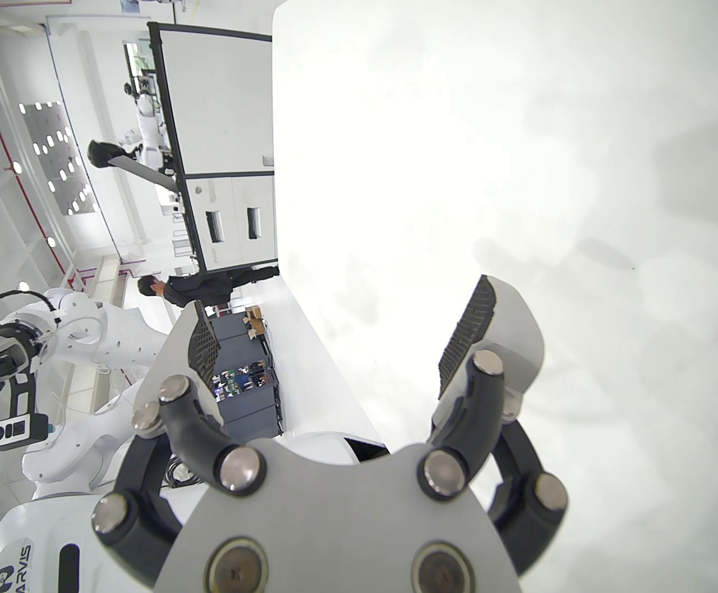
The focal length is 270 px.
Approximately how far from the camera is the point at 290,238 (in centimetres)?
63.3

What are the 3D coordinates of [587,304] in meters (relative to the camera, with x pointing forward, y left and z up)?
(0.155, -0.148, -0.011)

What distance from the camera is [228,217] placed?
905 mm

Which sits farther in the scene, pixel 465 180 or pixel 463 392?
pixel 465 180

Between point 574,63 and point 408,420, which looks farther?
point 408,420

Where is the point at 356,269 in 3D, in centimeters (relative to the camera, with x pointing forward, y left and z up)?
(39.9, -1.2, 2.4)

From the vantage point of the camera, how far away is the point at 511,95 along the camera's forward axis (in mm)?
168

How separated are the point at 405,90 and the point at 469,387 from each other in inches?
10.93

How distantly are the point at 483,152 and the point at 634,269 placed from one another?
0.124m

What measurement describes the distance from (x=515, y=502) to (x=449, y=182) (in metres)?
0.224

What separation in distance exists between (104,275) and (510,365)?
760.6cm

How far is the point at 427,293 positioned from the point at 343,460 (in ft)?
1.380

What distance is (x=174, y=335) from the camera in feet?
0.311

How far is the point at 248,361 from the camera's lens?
4594 millimetres

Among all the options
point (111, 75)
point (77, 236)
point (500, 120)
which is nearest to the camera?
point (500, 120)

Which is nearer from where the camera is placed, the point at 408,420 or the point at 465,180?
the point at 465,180

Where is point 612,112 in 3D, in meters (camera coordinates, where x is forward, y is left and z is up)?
(0.125, -0.140, 0.091)

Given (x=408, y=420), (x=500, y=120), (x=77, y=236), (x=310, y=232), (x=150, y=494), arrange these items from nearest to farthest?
(x=150, y=494), (x=500, y=120), (x=408, y=420), (x=310, y=232), (x=77, y=236)

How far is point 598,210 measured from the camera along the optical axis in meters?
0.141

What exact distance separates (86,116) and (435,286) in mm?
6776

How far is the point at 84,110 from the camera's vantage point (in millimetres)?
4228

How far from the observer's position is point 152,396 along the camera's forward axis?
77mm

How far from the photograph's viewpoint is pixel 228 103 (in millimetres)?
734
